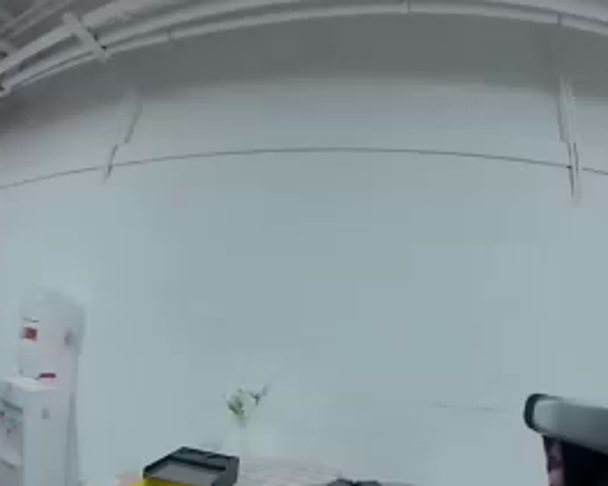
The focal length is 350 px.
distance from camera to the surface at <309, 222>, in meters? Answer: 1.582 meters
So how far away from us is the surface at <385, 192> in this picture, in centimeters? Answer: 153.8 centimeters
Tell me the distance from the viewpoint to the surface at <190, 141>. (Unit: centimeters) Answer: 196.9 centimeters
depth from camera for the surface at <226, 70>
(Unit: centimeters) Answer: 212.2 centimeters
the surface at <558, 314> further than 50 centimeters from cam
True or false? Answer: True
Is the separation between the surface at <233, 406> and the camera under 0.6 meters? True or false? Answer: False
